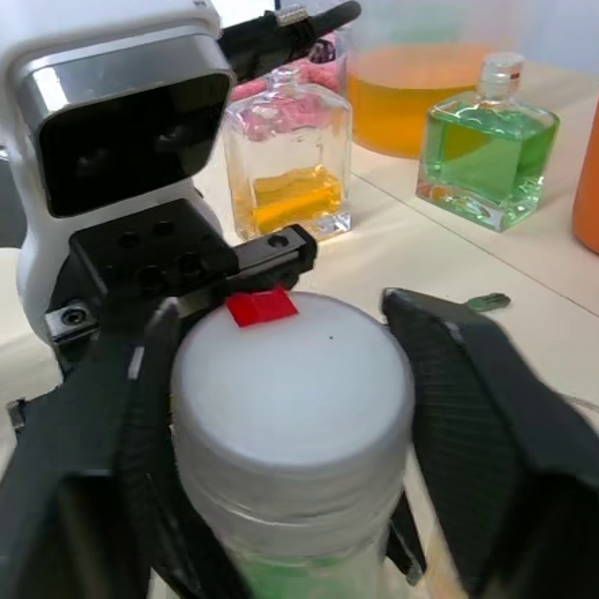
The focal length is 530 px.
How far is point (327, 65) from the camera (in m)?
0.660
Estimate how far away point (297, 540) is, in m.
0.081
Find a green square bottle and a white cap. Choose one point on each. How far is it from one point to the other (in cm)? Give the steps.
Green square bottle: at (487, 146), depth ~ 40.6 cm
White cap: at (294, 406), depth ~ 8.2 cm
Gap in the image plane ~ 22.5 cm
Depth gap = 40.6 - 8.2 = 32.4 cm
Straight-line distance = sqrt(gap in the image plane**2 + depth gap**2) = sqrt(22.5**2 + 32.4**2) = 39.4 cm
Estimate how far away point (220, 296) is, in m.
0.129
